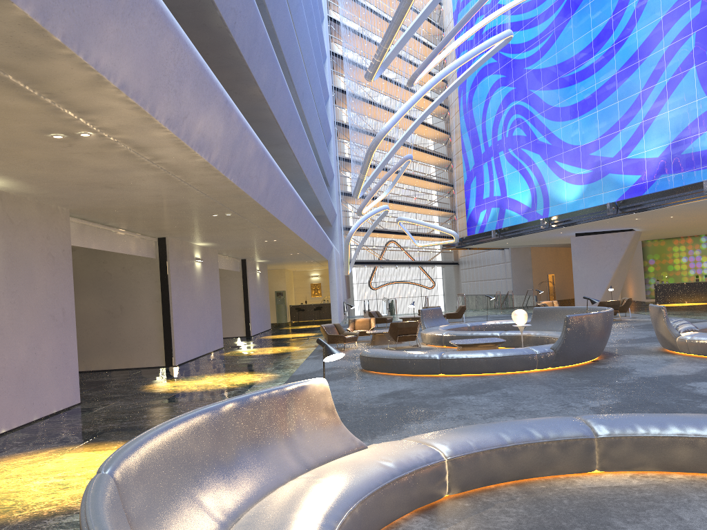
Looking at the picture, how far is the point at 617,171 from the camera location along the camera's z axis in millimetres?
27416

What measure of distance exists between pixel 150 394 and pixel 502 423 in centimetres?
796

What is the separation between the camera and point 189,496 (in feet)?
10.8

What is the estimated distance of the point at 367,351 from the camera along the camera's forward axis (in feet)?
41.7

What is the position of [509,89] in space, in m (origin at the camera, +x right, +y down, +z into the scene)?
(9.10, -11.44, 35.62)

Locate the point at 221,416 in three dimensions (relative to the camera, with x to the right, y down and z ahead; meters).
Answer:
(-0.84, 0.84, 3.92)

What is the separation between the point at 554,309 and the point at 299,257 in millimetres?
15400

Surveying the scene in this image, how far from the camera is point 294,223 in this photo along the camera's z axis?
1676 centimetres

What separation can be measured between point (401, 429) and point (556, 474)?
2448mm

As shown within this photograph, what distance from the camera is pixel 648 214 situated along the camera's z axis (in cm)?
2660

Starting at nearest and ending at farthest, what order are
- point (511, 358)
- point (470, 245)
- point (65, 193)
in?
1. point (65, 193)
2. point (511, 358)
3. point (470, 245)

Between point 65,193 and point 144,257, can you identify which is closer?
point 65,193

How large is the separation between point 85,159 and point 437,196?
52.1m

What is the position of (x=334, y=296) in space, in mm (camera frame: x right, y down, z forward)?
(-1005, 556, 32386)

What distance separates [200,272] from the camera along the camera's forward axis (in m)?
19.2

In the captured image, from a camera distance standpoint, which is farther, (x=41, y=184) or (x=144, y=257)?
(x=144, y=257)

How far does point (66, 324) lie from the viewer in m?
10.5

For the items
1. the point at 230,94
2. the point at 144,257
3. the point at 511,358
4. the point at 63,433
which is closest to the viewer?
the point at 63,433

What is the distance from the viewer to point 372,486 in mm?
4047

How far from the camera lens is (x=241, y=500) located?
145 inches

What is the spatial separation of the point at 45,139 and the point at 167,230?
8.73m

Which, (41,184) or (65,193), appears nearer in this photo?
(41,184)

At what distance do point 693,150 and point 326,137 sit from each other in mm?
21000
